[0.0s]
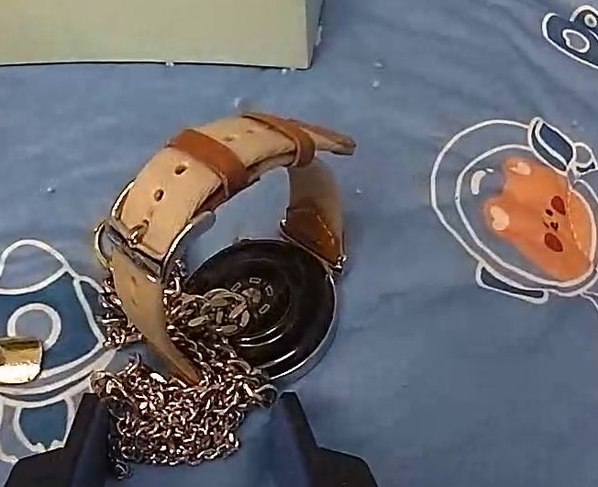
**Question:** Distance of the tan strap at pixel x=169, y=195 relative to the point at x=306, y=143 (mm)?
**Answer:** Estimated: 31 mm.

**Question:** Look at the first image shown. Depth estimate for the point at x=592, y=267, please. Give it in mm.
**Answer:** Approximately 149 mm.

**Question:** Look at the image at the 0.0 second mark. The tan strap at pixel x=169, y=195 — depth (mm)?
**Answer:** Roughly 96 mm.

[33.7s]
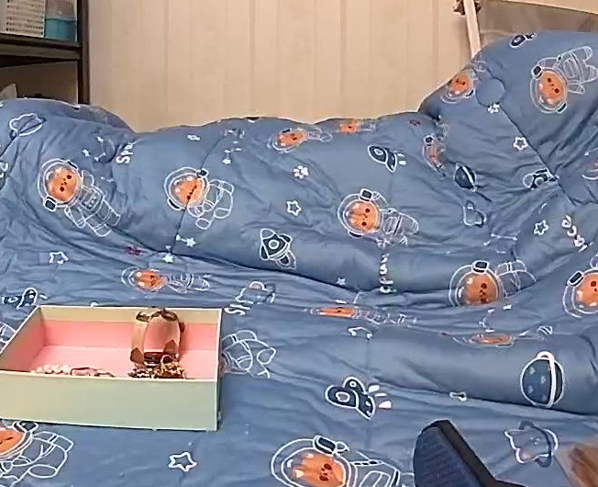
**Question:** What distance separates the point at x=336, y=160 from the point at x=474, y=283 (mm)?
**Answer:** My estimate is 293 mm.

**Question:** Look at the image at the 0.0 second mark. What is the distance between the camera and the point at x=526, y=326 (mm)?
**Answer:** I'd estimate 136 mm.

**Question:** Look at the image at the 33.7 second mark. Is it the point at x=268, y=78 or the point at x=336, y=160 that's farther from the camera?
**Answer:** I think the point at x=268, y=78.

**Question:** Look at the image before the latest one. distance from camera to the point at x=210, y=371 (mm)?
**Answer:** Estimated at 119 mm.

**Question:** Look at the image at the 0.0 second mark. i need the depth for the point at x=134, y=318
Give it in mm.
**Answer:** 108 mm.

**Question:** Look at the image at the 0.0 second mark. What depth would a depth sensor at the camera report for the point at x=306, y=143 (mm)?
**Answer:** About 112 mm.

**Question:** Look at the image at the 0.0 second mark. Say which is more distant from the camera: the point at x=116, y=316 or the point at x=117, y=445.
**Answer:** The point at x=116, y=316 is the more distant one.

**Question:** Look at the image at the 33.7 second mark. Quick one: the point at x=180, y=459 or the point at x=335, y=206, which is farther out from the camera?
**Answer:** I think the point at x=335, y=206.

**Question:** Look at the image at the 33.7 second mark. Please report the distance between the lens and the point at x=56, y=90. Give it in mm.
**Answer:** I'd estimate 1640 mm.

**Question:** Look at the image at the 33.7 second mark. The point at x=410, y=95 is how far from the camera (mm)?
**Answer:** 1551 mm, roughly.

